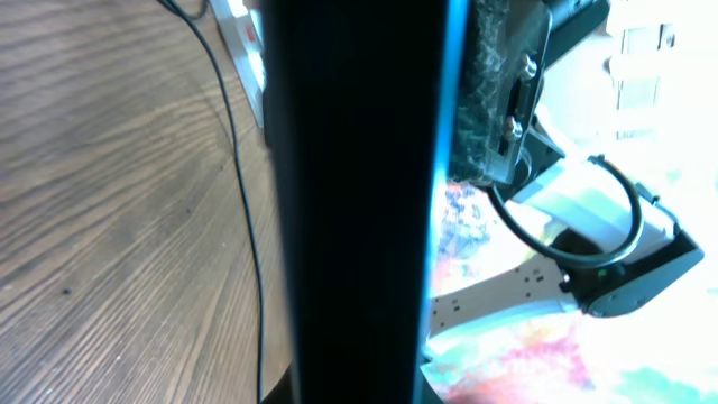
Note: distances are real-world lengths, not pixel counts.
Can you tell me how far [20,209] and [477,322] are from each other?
1.409ft

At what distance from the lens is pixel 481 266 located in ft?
3.809

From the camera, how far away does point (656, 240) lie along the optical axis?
0.340 metres

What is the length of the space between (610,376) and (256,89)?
167.4cm

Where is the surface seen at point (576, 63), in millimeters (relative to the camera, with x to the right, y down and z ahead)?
(519, -334, 866)

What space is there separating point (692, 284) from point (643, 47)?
33.28 inches

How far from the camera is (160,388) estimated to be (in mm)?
246

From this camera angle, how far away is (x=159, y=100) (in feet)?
1.022

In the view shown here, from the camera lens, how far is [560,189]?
28.6cm

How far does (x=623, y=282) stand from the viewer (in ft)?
1.186

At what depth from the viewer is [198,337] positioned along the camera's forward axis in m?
0.296

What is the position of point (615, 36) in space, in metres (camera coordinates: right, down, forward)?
(0.591, -0.385, 0.833)

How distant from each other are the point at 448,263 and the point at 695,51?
0.806 metres

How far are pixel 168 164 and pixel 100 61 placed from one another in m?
0.088

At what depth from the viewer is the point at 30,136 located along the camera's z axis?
7.67 inches

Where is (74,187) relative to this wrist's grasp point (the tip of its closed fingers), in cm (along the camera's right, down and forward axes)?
(-16.8, -4.3, 11.9)

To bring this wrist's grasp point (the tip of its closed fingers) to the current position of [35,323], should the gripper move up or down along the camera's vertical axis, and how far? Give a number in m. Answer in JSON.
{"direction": "down", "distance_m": 0.026}

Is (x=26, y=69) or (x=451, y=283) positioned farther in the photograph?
(x=451, y=283)

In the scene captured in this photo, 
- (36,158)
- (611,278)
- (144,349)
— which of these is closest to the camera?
(36,158)

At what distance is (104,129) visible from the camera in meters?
0.246

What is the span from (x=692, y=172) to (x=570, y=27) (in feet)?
3.684

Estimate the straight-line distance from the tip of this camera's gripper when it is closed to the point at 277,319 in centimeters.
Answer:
38.8

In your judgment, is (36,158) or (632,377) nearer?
(36,158)

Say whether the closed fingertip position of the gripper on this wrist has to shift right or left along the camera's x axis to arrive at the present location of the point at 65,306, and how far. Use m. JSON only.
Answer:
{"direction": "left", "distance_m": 0.157}

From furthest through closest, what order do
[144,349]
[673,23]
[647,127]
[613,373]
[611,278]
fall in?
[613,373]
[647,127]
[673,23]
[611,278]
[144,349]

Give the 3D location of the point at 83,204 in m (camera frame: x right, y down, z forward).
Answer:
(-0.166, 0.001, 0.217)

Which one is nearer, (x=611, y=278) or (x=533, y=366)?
(x=611, y=278)
